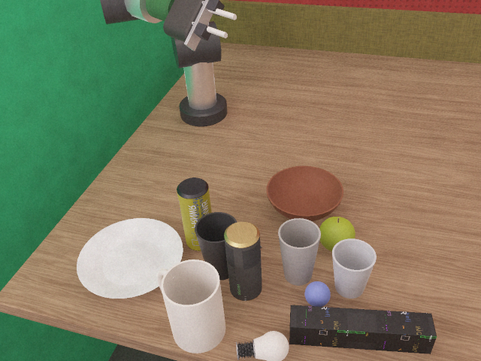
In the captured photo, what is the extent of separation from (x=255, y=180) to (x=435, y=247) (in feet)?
1.222

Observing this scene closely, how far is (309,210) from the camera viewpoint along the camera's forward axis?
923 mm

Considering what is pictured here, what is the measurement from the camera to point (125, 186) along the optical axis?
3.335 ft

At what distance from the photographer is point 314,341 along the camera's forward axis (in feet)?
2.293

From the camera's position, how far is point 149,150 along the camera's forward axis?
3.644ft

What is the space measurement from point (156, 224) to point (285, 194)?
0.848 feet

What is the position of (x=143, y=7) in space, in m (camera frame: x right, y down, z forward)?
(-0.157, -0.278, 0.772)

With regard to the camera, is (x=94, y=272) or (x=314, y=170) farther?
(x=314, y=170)

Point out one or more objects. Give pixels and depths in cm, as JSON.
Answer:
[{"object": "plate", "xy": [128, 257], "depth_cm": 85.5}, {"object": "cup", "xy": [298, 257], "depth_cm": 73.7}]

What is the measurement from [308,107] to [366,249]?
552mm

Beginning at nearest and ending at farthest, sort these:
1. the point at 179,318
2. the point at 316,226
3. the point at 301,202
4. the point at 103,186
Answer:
the point at 179,318, the point at 316,226, the point at 301,202, the point at 103,186

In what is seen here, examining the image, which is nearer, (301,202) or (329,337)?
(329,337)

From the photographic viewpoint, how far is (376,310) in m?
0.694

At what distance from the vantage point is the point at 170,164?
3.499ft

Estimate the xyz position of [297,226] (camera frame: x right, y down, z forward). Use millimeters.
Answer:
(92, 75, 777)

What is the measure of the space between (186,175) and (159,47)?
0.619 m

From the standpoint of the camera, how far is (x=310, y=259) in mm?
748

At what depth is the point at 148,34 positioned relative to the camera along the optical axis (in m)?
1.405
